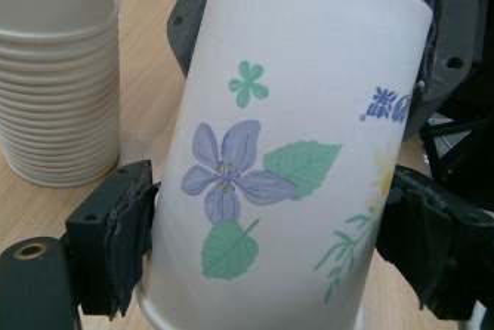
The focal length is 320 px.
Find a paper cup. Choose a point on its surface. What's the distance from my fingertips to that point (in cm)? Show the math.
Where the fingertips would meet: at (257, 183), depth ≈ 11.2 cm
Paper cup: at (302, 76), depth ≈ 6.5 cm
Forward = object depth - fingertip depth = 6.5 - 11.2 = -4.7 cm
Right of the fingertips ≈ 0.5 cm
Down from the fingertips ≈ -2.2 cm
Total distance = √(forward² + right² + down²) = √((-4.7)² + 0.5² + (-2.2)²) = 5.2 cm
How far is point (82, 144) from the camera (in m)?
0.183
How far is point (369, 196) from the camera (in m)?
0.073
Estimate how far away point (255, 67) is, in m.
0.067
